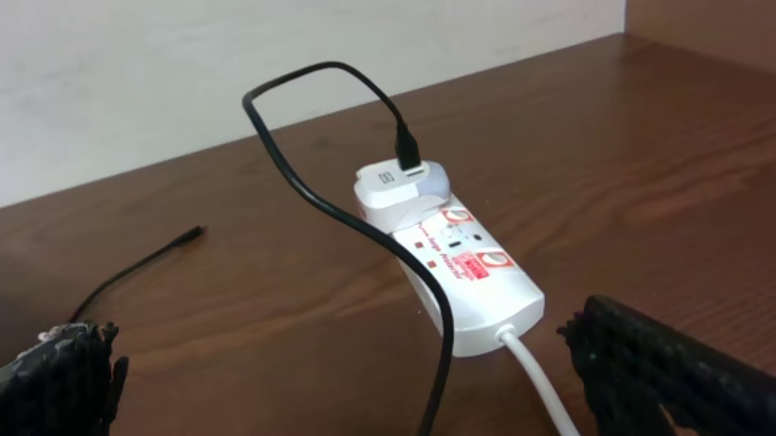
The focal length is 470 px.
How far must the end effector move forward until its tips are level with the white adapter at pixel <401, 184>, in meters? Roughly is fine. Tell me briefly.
Around 0.24 meters forward.
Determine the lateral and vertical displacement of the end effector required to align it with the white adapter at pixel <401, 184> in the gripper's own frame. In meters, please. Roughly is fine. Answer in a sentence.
The gripper should go 0.05 meters to the right and 0.07 meters down.
